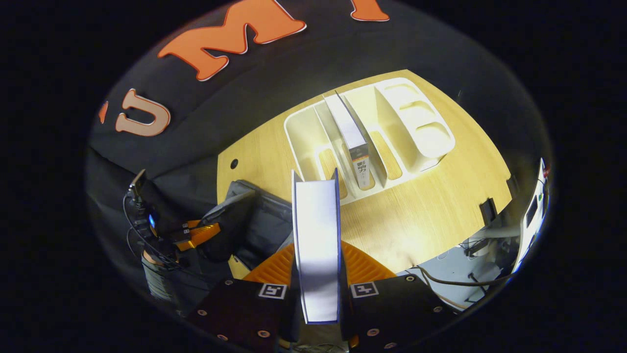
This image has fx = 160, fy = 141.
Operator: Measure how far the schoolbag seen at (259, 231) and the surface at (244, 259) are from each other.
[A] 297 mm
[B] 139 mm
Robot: B
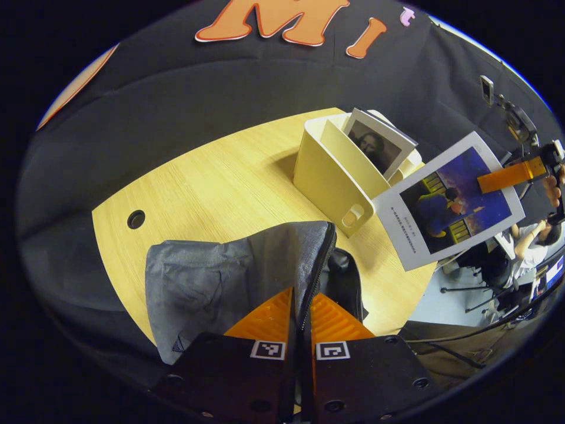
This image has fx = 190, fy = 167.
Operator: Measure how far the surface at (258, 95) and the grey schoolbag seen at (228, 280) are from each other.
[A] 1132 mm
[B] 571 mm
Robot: B
